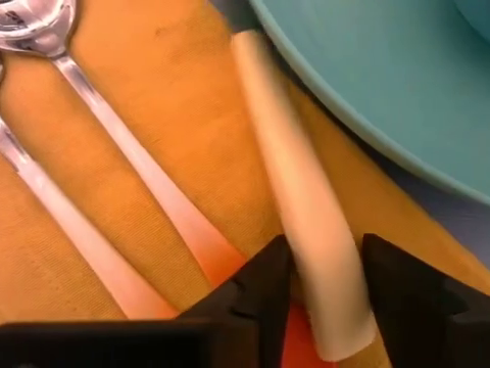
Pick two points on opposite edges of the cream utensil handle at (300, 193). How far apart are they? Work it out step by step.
Real span ≈ 1.8 cm
Edges: (276, 200), (330, 185)
Span in the image = √((330 - 276)² + (200 - 185)²) = 56 px
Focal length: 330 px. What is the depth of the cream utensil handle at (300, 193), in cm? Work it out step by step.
Depth = focal length · real span / span in the image = 330 · 1.8 / 56 = 10.6 cm
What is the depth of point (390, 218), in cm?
11.3
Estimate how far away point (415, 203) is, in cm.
11.8
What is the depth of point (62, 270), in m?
0.101
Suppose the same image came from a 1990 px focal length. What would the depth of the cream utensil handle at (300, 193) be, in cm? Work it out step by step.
Depth = focal length · real span / span in the image = 1990 · 1.8 / 56 = 64.0 cm
